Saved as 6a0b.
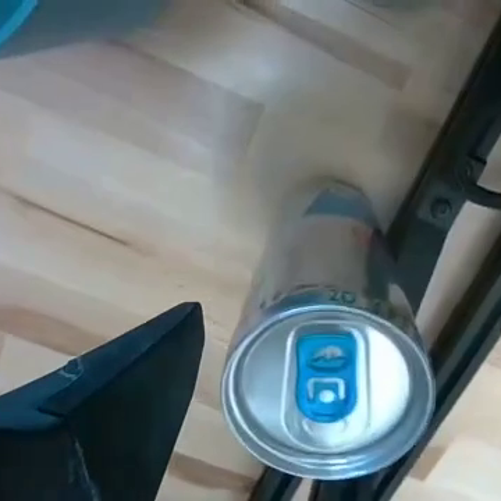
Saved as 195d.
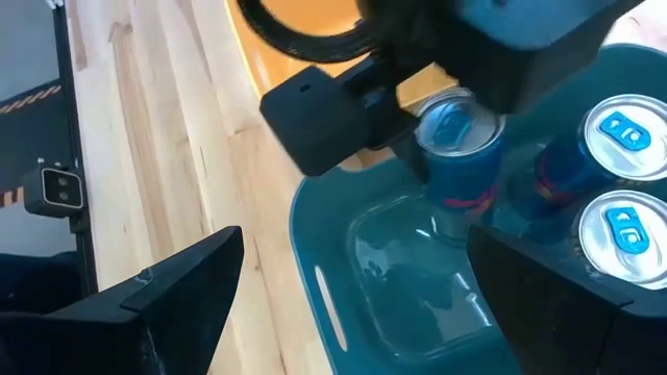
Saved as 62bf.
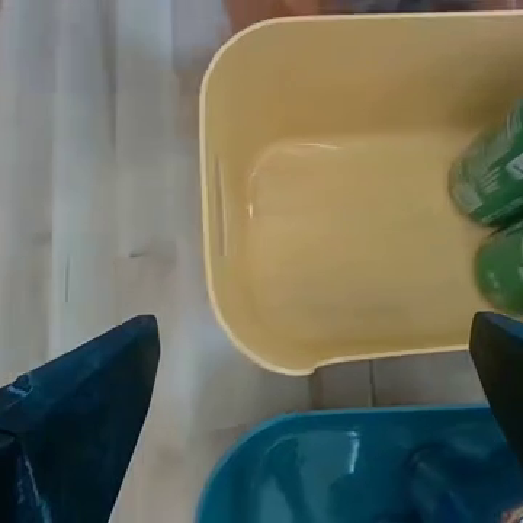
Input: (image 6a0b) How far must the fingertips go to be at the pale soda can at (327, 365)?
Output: My estimate: 1.3 cm.
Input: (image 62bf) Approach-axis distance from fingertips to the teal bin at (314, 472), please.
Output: Approx. 14.8 cm.
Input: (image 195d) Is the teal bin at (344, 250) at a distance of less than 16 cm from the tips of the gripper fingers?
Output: no
